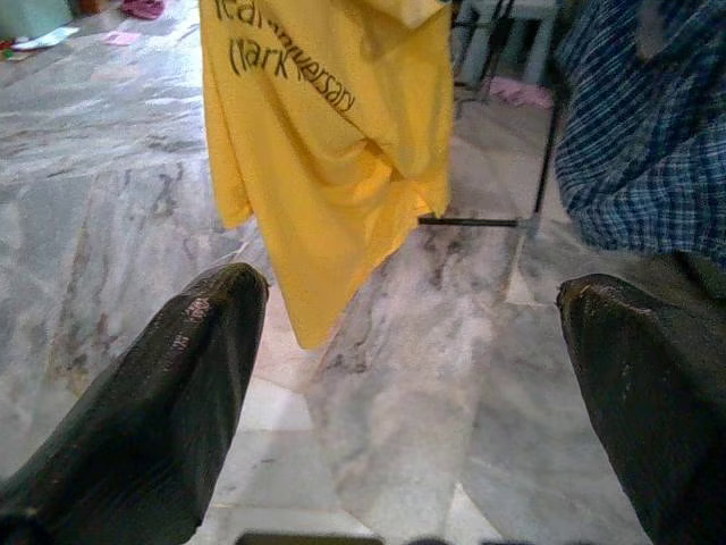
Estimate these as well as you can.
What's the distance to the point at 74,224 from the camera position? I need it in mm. 1079 millimetres.
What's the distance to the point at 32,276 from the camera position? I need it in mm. 967 millimetres.
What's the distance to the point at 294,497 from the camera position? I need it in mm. 706 millimetres.
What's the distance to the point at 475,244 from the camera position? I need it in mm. 1101 millimetres.
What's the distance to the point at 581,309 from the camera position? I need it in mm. 92 millimetres.
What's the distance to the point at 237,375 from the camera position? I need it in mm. 84 millimetres.
